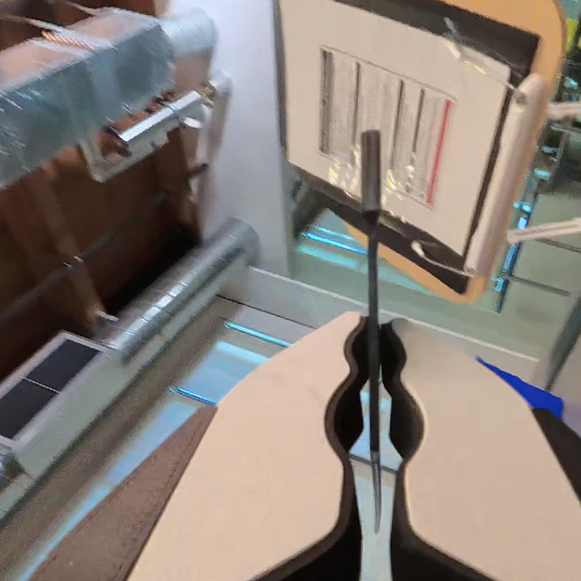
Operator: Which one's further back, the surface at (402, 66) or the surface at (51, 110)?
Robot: That would be the surface at (51, 110).
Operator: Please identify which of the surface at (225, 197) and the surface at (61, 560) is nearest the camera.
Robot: The surface at (61, 560) is closest.
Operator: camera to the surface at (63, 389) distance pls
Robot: About 2.78 metres.
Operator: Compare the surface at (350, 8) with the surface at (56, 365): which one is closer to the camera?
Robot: The nearer one is the surface at (350, 8).
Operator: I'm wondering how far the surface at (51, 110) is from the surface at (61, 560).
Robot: I get 2.61 metres.
